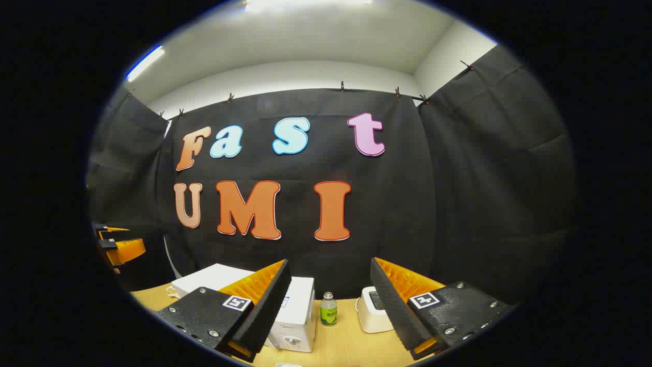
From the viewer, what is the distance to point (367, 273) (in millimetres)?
638

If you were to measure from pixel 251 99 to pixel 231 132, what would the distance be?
283 millimetres

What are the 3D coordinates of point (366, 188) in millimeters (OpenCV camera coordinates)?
(181, 26, 723)

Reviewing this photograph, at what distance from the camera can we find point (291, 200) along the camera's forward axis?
70.3 cm

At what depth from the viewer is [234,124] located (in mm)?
789

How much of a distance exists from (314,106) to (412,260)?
1046 mm

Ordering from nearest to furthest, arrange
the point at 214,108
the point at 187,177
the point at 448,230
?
1. the point at 448,230
2. the point at 187,177
3. the point at 214,108

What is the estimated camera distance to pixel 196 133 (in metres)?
0.77

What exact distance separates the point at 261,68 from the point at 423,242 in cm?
201.6

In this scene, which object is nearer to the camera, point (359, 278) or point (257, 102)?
point (359, 278)

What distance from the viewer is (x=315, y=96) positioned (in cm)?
83.9

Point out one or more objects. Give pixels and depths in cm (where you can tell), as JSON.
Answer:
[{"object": "microwave oven", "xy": [293, 315]}, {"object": "small bottle", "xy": [328, 310], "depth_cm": 38.1}, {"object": "white toaster", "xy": [371, 310], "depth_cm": 32.4}]

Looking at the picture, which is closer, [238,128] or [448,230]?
[448,230]

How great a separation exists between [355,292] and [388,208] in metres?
0.49

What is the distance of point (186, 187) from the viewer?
70.1cm

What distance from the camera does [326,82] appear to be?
44.84 inches

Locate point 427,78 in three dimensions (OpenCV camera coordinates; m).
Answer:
(1.039, -1.246, 1.116)

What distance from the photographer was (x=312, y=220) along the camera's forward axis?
27.05 inches
